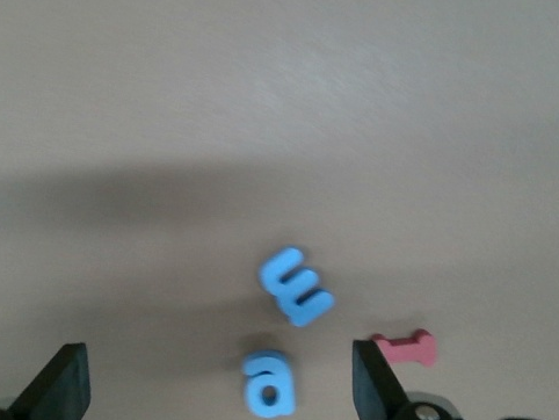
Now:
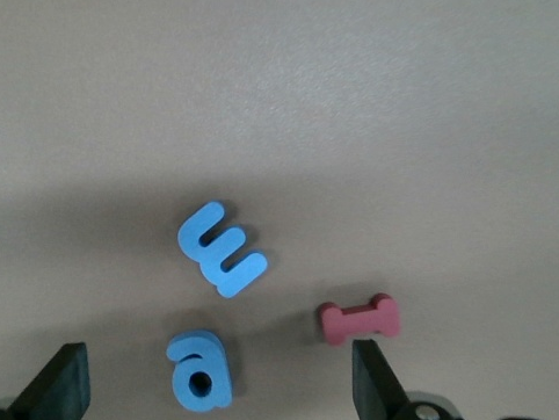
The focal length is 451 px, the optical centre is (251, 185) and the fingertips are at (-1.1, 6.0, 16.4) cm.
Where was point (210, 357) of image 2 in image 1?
[280, 374]
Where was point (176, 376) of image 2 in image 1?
[249, 387]
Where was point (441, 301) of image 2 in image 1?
[469, 337]
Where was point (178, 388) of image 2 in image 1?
[249, 397]
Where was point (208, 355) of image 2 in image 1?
[278, 372]
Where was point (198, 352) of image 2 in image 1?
[270, 369]
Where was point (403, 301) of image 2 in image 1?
[438, 336]
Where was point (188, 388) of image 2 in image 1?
[258, 397]
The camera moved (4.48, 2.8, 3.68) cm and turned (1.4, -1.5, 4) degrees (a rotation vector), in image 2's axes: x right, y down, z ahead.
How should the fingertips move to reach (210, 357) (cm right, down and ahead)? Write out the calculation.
Match in image 1: (280, 374)
Lens distortion: small
With the camera's turn undone = (280, 374) rotated by (-1.4, 1.5, -4) degrees = (306, 385)
Parallax in x = 306 − 210 = 96 px
Pixels from centre = 306 − 251 = 55 px
Depth = (focal length × move right − pixels from centre × move ahead) / parallax = (451 × 4.48 − 55 × 3.68) / 96 = (2020.48 − 202.4) / 96 = 1818.08 / 96 = 18.9 cm
Right of the camera = (x − centre x) × depth / focal length = (210 − 251) × 18.9 / 451 = -1.7 cm
Down from the camera = (y − centre y) × depth / focal length = (357 − 185) × 18.9 / 451 = 7.2 cm
From the fingertips = (right, down, depth) − fingertips = (-1.7, 7.2, 18.9) − (-1.1, 6.0, 16.4) = (-0.6, 1.2, 2.5) cm
Would the fingertips close on that exact spot? no
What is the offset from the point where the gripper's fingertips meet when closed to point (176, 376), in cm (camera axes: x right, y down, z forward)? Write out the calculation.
Match in image 1: (249, 387)
Lens distortion: small
With the camera's turn undone = (249, 387) rotated by (-1.4, 1.5, -4) degrees = (275, 400)
Parallax in x = 275 − 176 = 99 px
Pixels from centre = 275 − 251 = 24 px
Depth = (focal length × move right − pixels from centre × move ahead) / parallax = (451 × 4.48 − 24 × 3.68) / 99 = (2020.48 − 88.32) / 99 = 1932.16 / 99 = 19.5 cm
Right of the camera = (x − centre x) × depth / focal length = (176 − 251) × 19.5 / 451 = -3.2 cm
Down from the camera = (y − centre y) × depth / focal length = (376 − 185) × 19.5 / 451 = 8.3 cm
From the fingertips = (right, down, depth) − fingertips = (-3.2, 8.3, 19.5) − (-1.1, 6.0, 16.4) = (-2.1, 2.3, 3.1) cm
Would the fingertips close on that exact spot? no
